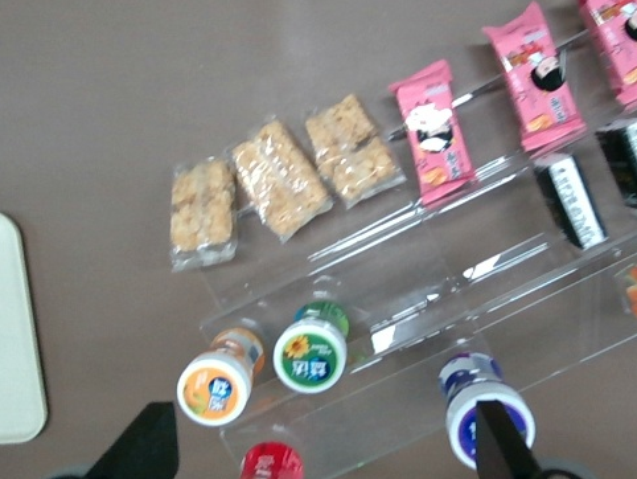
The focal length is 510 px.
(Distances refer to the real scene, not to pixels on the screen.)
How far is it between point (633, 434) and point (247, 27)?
61.1 centimetres

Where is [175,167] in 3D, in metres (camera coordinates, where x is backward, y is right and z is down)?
(-0.554, -0.151, -0.077)

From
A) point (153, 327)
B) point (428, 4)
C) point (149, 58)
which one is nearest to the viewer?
point (428, 4)

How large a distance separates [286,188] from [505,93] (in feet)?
0.811

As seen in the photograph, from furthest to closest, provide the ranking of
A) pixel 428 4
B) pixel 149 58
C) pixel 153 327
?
pixel 153 327, pixel 149 58, pixel 428 4

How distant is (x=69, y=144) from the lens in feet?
1.882

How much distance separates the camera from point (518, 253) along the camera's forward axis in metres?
0.530

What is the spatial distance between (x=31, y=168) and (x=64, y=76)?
0.353ft

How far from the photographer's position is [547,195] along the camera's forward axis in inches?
15.95

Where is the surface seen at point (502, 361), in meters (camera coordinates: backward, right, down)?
(-0.545, 0.202, 0.134)

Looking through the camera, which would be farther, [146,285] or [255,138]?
[146,285]

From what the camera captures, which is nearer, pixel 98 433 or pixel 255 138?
pixel 255 138

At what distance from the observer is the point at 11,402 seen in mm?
617

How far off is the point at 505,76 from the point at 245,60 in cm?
26.6

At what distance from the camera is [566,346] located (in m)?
0.534

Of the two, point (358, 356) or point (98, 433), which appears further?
point (98, 433)

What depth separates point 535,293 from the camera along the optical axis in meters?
0.532

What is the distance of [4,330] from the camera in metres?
0.607

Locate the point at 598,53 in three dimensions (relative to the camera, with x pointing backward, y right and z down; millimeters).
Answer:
(-490, 284, -189)

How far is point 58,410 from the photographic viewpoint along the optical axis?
2.015 ft

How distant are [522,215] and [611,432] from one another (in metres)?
0.265

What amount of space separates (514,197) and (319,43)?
0.860 ft

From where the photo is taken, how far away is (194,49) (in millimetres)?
545
